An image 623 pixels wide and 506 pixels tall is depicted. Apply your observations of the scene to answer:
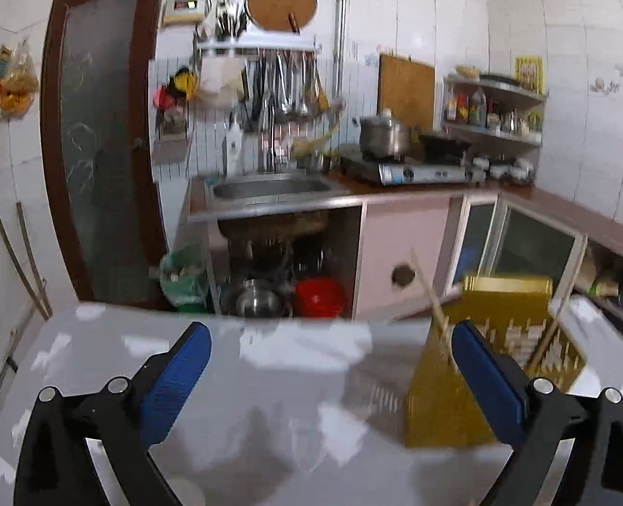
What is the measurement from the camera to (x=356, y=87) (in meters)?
1.401

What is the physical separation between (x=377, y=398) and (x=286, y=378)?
0.111 metres

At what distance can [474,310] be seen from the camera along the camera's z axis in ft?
0.784

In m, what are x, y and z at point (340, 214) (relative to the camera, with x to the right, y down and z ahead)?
(0.120, -0.160, 1.221)

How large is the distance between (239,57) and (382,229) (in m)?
0.979

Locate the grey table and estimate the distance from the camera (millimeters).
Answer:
(244,404), 294 millimeters

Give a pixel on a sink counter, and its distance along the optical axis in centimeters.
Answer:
(272, 192), 107.6 centimeters

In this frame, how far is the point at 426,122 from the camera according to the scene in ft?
5.348

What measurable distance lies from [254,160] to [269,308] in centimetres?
70.0

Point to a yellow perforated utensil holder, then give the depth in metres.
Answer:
[444,407], 0.201 metres

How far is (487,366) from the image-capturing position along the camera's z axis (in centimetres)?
7.6

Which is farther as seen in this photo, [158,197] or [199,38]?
[158,197]

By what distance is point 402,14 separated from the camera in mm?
1274

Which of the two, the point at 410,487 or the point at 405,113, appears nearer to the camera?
the point at 410,487

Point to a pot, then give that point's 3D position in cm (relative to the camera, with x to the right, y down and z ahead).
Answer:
(386, 136), at (32.4, -50.5, 117.8)

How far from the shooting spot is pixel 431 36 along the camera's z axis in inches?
54.97

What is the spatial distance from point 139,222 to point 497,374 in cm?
157.1

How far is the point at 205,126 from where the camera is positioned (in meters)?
1.235

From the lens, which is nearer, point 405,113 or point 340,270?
point 340,270

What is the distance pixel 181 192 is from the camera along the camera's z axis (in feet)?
4.361

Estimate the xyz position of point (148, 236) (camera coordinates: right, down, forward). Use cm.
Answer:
(-85.1, -8.1, 136.6)
